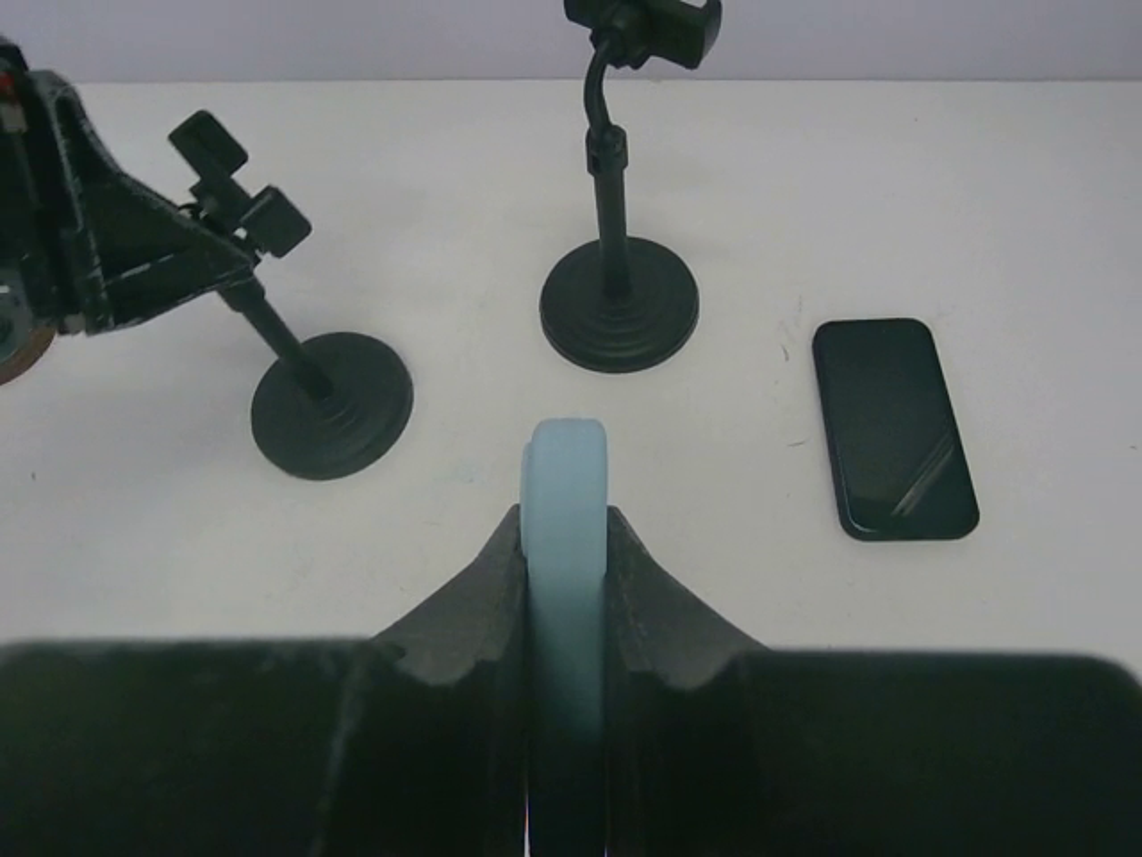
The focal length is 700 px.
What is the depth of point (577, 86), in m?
0.63
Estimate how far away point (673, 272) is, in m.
0.49
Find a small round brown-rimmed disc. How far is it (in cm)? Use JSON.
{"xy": [33, 349], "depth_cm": 53.8}
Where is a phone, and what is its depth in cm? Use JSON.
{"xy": [902, 477], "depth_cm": 40.9}
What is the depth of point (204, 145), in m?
0.34
